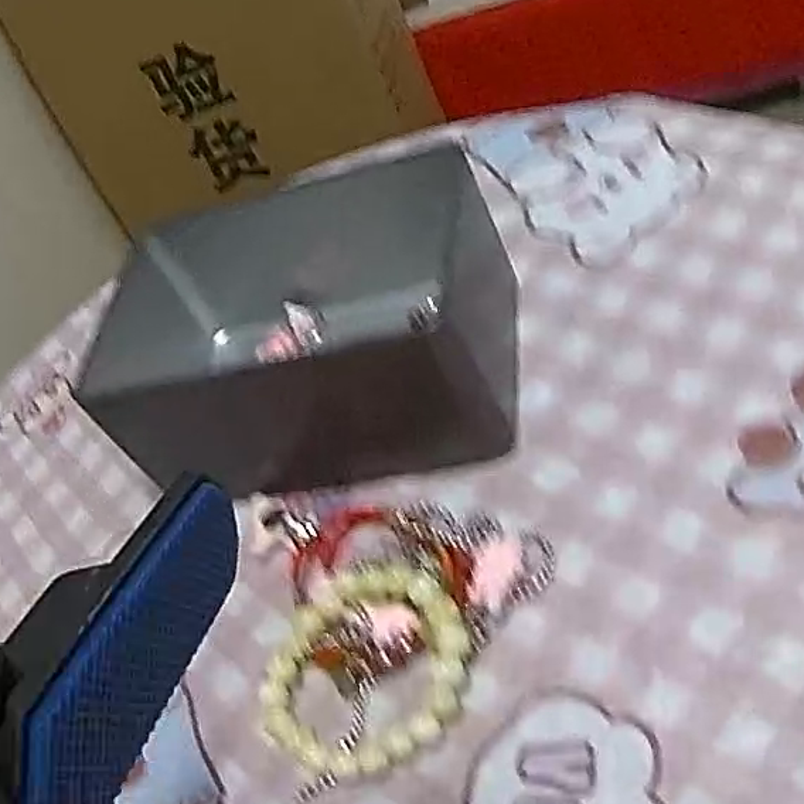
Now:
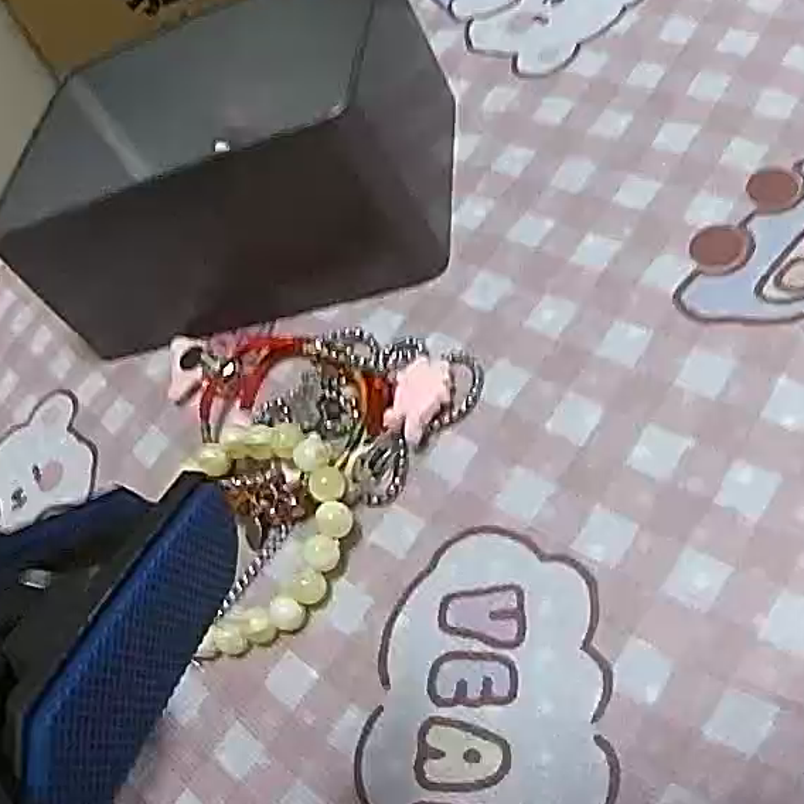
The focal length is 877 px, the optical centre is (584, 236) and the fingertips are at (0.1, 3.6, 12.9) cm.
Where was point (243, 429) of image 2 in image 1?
[330, 589]
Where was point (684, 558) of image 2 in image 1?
[733, 719]
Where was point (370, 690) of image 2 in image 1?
out of view
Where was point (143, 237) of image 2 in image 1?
[226, 402]
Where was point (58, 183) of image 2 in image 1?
[145, 348]
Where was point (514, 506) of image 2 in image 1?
[583, 671]
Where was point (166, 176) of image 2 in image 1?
[263, 364]
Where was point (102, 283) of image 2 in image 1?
[183, 440]
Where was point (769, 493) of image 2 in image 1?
out of view
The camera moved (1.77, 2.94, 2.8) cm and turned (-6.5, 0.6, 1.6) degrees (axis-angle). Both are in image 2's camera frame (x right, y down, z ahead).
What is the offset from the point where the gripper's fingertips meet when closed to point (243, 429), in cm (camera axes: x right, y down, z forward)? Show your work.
Match in image 1: (330, 589)
Lens distortion: large, but it has little effect on this depth
Without the rotation = (330, 589) rotated by (6.5, -0.6, -1.6) degrees = (338, 486)
Parallax in x = 338 - 243 = 95 px
Pixels from centre = 338 - 584 = -246 px
Depth = (focal length × move right - pixels from centre × move ahead) / parallax = (877 × 1.77 - (-246) × 2.8) / 95 = (1552.29 - (-688.8)) / 95 = 2241.09 / 95 = 23.6 cm
Right of the camera ≈ -9.9 cm
Down from the camera ≈ 5.6 cm
Offset = (right, down, depth) - fingertips = (-9.9, 5.6, 23.6) - (0.1, 3.6, 12.9) = (-10.0, 2.0, 10.7) cm
Between the fingers? no
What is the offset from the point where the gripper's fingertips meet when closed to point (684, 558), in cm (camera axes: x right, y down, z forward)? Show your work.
Match in image 1: (733, 719)
Lens distortion: too large to triangulate
Estimated depth ≈ 18.6 cm
Right of the camera ≈ 2.2 cm
Down from the camera ≈ 7.2 cm
Offset = (right, down, depth) - fingertips = (2.2, 7.2, 18.6) - (0.1, 3.6, 12.9) = (2.1, 3.6, 5.7) cm
Between the fingers? no
